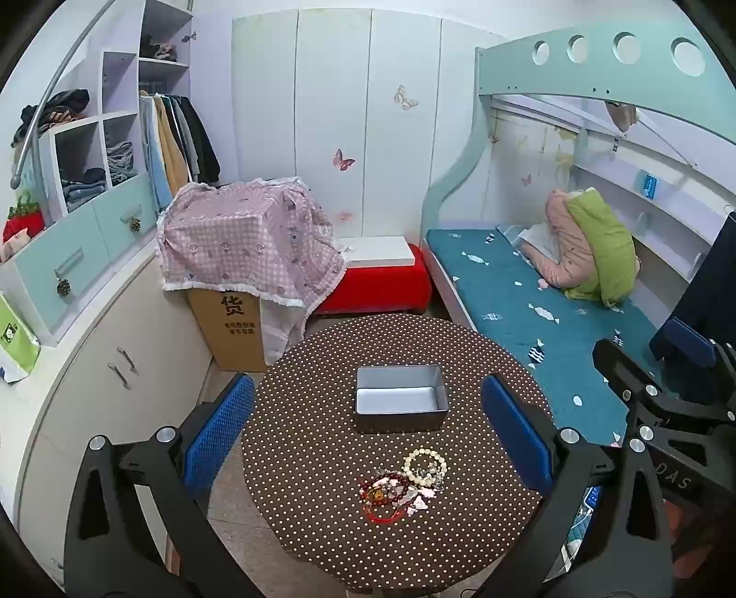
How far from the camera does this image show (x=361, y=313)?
167.8cm

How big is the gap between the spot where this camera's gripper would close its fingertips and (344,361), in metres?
0.437

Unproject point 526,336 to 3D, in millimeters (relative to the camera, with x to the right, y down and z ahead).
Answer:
(628, 156, 991)

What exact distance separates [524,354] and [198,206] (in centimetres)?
146.8

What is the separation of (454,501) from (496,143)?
181.9 cm

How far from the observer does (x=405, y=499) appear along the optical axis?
324 mm

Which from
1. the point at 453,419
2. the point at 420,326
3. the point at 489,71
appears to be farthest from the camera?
the point at 489,71

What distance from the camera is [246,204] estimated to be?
1004 mm

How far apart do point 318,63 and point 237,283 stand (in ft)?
3.998

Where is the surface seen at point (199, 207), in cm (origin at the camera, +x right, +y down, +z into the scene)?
(-72.7, -38.5, 102.3)

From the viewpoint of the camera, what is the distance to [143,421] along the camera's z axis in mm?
676

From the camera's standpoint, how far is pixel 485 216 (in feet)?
5.717

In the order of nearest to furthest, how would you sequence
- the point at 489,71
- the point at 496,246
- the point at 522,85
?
the point at 522,85, the point at 489,71, the point at 496,246

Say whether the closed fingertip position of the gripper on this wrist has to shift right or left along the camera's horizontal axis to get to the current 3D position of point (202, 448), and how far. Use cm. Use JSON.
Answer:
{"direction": "left", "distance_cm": 4.9}

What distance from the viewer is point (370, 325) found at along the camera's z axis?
0.643 m

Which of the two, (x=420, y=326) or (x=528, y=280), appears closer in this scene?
(x=420, y=326)

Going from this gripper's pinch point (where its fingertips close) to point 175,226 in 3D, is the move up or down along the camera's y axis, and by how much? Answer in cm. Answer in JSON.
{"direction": "up", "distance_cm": 30.5}

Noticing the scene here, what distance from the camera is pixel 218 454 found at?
74 millimetres

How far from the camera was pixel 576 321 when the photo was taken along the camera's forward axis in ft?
3.460

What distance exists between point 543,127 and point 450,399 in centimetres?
188.5

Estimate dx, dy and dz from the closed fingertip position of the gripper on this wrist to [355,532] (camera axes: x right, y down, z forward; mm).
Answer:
(-17, 289, 156)

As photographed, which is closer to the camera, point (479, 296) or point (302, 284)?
point (479, 296)

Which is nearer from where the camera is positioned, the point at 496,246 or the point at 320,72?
the point at 320,72

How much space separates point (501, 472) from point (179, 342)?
47.73 inches

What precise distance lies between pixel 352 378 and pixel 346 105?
55.80 inches

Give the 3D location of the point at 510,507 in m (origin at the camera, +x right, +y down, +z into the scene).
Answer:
(0.217, 0.320, 0.297)

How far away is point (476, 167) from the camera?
1542mm
